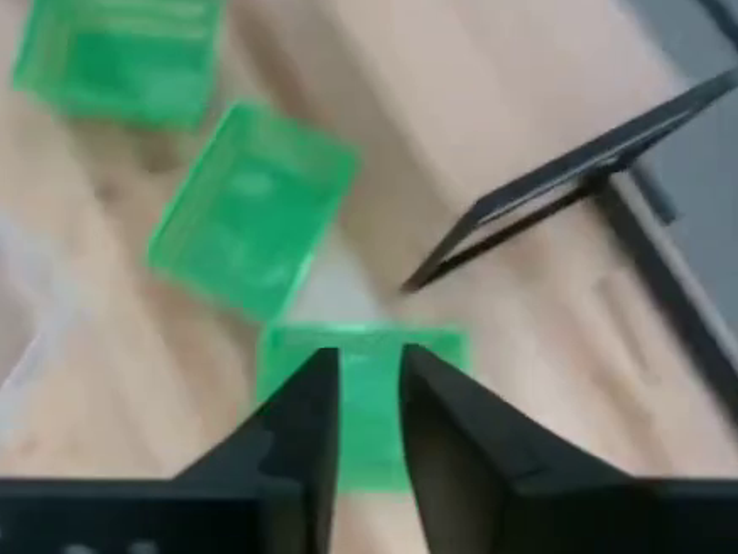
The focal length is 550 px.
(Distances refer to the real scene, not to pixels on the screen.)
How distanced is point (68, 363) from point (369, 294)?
0.819ft

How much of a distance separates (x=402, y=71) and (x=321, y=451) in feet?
1.090

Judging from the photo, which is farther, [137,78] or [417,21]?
[137,78]

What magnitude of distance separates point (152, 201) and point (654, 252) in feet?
1.474

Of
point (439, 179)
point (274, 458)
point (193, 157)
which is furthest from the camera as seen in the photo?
point (193, 157)

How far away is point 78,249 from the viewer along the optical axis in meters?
0.433

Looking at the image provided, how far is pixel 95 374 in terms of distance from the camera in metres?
0.415

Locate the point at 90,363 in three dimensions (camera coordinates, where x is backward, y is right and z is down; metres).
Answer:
(-0.415, -0.221, 0.069)

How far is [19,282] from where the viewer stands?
1.369 ft

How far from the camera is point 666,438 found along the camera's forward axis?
496 millimetres

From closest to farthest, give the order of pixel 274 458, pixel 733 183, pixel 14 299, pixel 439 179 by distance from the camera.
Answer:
pixel 274 458
pixel 439 179
pixel 14 299
pixel 733 183

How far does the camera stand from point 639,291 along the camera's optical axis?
1.717ft

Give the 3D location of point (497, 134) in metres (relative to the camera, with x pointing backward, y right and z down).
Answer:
(-0.361, 0.081, -0.091)

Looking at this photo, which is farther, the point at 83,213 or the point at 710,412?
the point at 710,412

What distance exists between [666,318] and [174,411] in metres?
0.437

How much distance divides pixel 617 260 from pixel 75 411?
1.590ft

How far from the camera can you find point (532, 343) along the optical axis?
19.37 inches

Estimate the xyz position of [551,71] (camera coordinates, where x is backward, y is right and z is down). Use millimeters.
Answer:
(-380, 121, -138)

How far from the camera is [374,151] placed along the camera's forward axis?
50.4 centimetres

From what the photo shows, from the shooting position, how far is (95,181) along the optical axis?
17.63 inches

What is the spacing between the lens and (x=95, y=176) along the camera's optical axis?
0.449 metres

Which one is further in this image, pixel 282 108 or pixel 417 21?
pixel 282 108

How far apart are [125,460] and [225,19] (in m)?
0.401
